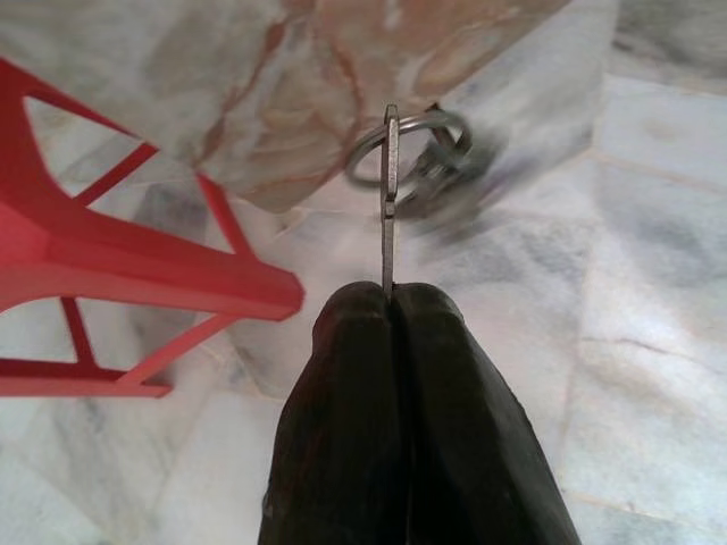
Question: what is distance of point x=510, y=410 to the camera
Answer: It's roughly 6.4 cm from the lens.

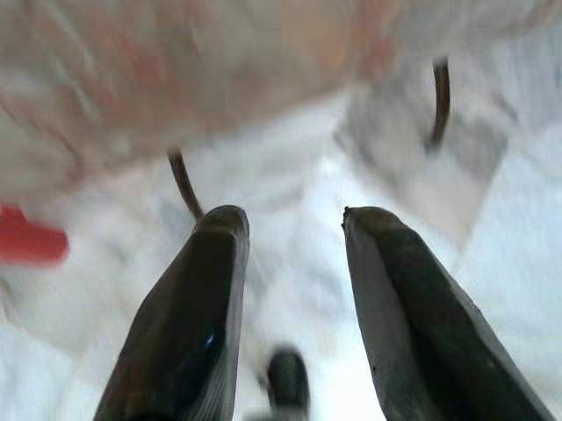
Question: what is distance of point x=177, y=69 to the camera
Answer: It's roughly 33.0 cm from the lens.

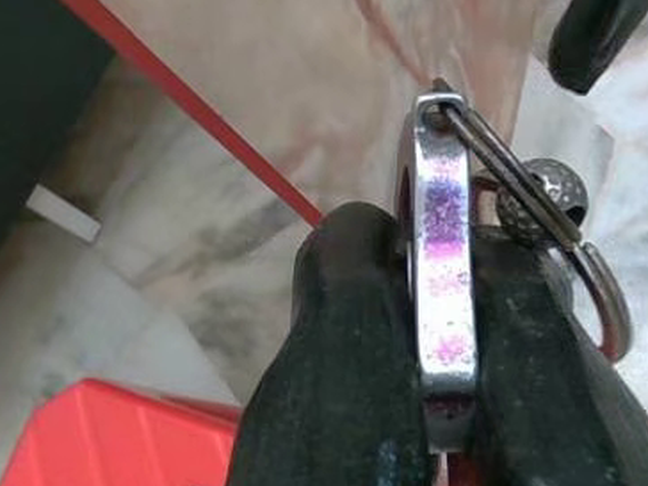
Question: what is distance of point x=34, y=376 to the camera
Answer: It's roughly 113.1 cm from the lens.

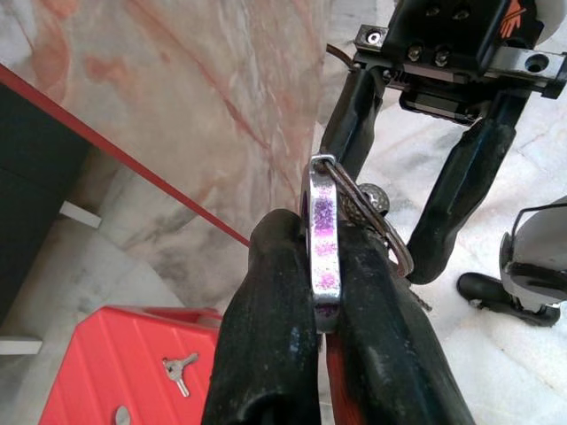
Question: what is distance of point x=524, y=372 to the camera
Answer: It's roughly 69.7 cm from the lens.

